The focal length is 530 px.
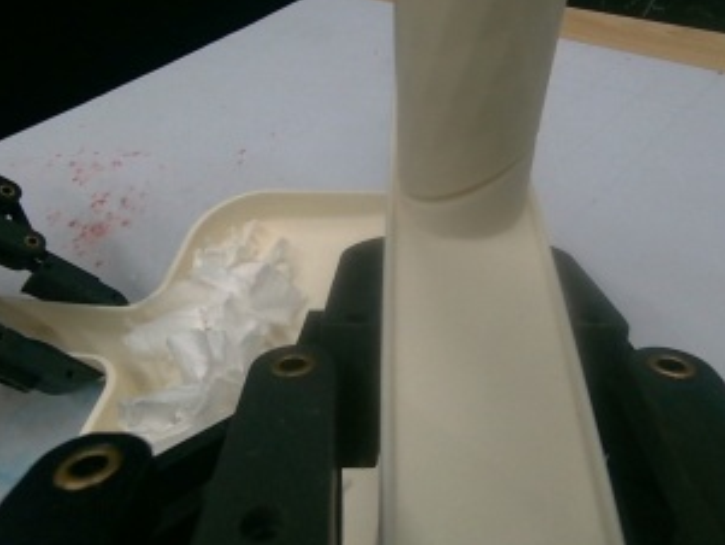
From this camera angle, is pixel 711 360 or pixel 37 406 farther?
pixel 37 406

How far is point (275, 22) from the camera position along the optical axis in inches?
19.34

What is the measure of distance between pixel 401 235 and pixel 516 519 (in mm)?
52

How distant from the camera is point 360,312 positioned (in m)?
0.09

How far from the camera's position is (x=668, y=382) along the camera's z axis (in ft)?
0.21

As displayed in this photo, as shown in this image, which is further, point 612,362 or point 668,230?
point 668,230

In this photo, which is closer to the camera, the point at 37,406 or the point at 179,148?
the point at 37,406

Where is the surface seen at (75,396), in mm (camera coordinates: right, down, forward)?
(-118, 51, 227)

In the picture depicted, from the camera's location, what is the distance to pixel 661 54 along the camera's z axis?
362 millimetres

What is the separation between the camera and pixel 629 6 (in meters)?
1.53

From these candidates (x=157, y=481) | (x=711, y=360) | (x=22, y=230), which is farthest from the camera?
(x=22, y=230)

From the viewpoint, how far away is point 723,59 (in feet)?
1.13

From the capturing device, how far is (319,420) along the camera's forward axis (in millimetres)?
62

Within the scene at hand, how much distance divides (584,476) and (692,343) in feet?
0.51

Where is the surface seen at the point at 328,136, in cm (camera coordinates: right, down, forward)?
(-2.1, -8.7, 33.7)

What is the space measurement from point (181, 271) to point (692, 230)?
0.23m

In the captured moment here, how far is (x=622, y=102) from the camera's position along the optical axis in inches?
11.89

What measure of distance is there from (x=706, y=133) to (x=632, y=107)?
4.6 cm

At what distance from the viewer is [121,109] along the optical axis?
41.6cm

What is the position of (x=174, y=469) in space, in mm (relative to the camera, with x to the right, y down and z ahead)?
(-23, 25, 68)

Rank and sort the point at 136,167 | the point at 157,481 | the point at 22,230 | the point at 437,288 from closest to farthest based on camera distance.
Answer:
the point at 157,481, the point at 437,288, the point at 22,230, the point at 136,167

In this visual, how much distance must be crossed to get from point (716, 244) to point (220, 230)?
227 mm

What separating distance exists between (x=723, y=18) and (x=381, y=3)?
5.084 ft
